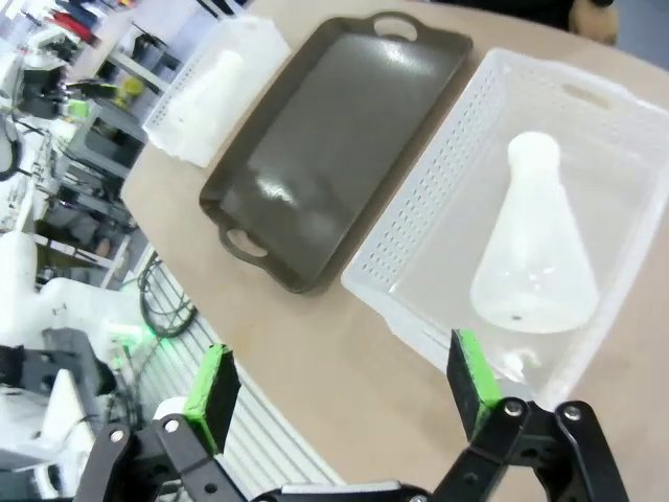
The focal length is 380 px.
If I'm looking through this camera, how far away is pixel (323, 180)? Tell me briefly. Estimated at 484 millimetres.
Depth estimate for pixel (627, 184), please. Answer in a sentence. The depth is 291 millimetres.
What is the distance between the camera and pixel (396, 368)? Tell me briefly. Estimated at 372 millimetres.
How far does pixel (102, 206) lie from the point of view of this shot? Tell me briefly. Estimated at 2174 millimetres.
